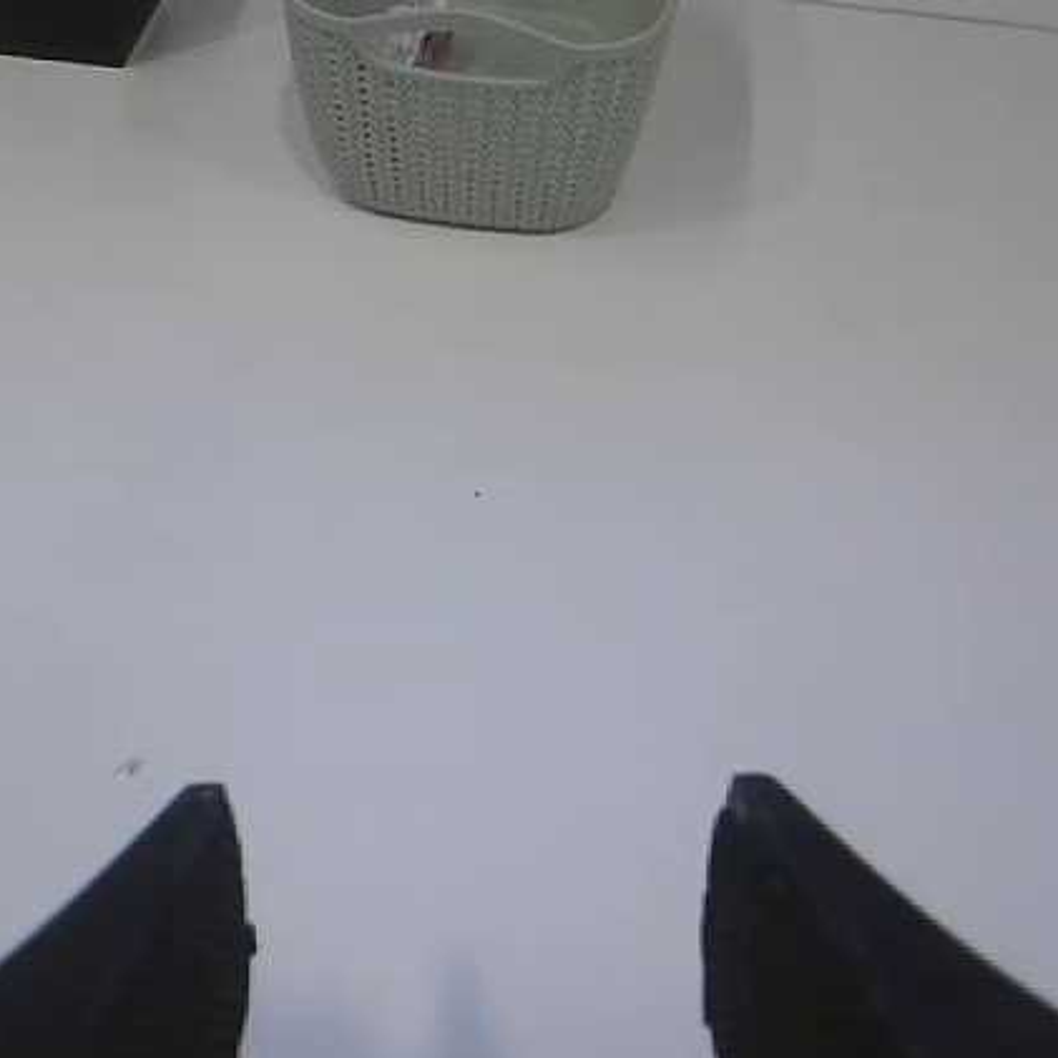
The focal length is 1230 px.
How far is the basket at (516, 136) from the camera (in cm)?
48.9
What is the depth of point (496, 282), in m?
0.502
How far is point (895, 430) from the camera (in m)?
0.458
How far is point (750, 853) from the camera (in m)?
0.105
